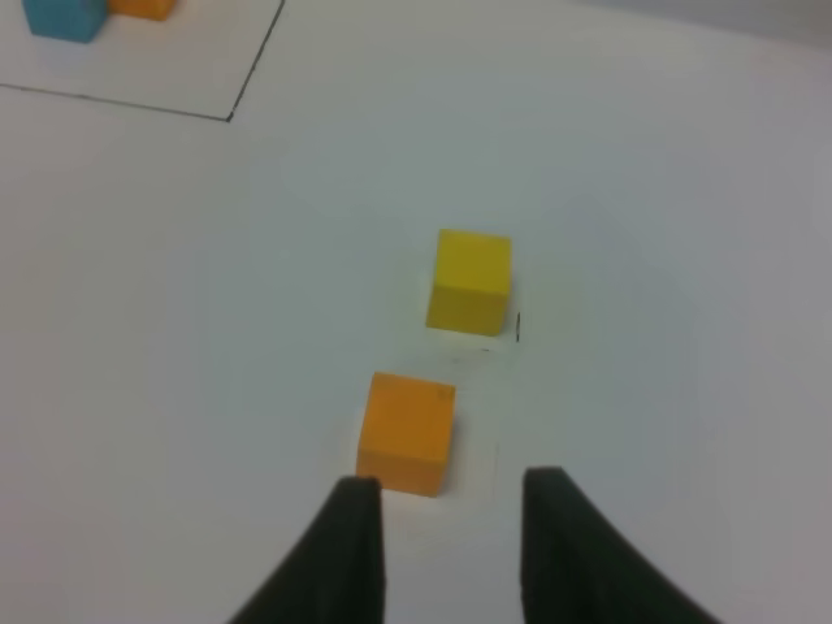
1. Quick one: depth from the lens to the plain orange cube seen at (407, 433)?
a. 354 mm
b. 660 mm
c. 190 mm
a. 354 mm
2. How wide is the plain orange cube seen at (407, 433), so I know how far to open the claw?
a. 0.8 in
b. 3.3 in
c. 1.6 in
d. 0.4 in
c. 1.6 in
